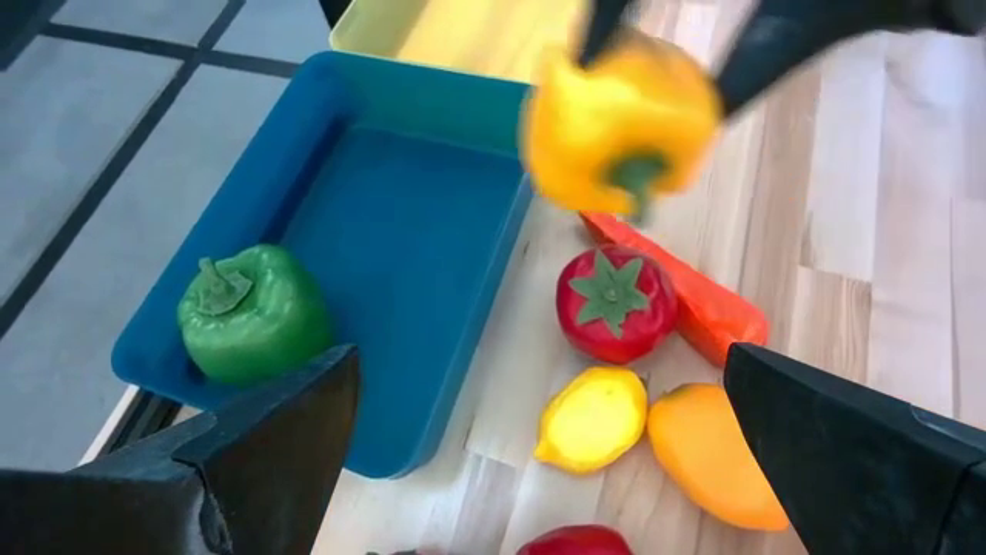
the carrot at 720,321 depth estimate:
28.6 cm
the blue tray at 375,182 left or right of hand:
left
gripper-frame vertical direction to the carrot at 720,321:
down
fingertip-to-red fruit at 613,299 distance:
16.3 cm
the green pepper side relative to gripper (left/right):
left
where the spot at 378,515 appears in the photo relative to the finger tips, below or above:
below
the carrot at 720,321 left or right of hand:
right
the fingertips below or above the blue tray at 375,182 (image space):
below
